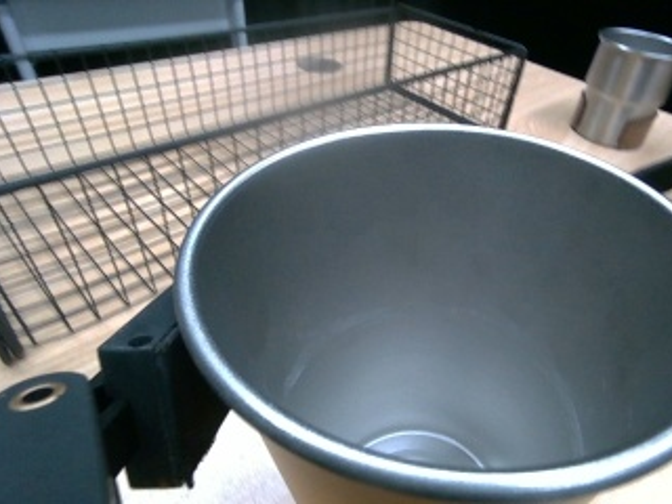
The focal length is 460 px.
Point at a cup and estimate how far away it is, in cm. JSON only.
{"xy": [639, 57], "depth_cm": 36.6}
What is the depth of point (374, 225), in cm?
10.1
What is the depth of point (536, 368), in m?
0.107
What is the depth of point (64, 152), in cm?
32.0
